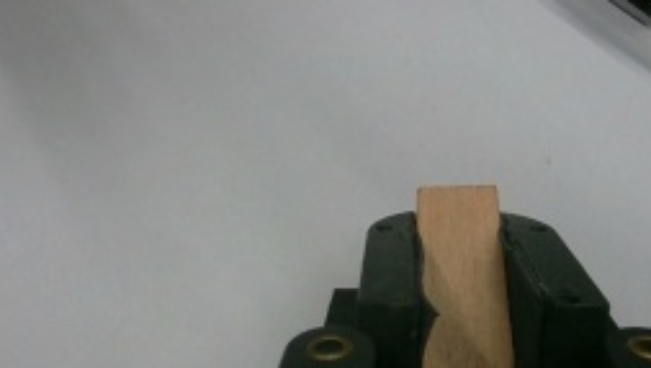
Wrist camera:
1. is the small wooden block at (461, 292) nearer to camera compared to the open white table at (122, 111)
True or false?
True
2. i need the depth for the spot at pixel (415, 358)
A rough figure will do.
Roughly 0.07 m
3. I want to know how far the spot at pixel (135, 310) is from the camera. A rough figure will do.
Roughly 0.12 m
4. How far into the scene is the spot at pixel (93, 65), counting from the camera? A rough figure will do.
Roughly 0.17 m
5. Tell me the distance from the camera to the spot at pixel (376, 63). A rough figure will do.
Roughly 0.16 m
6. closest to cam between the spot at pixel (88, 101) and the spot at pixel (482, 129)?
The spot at pixel (482, 129)
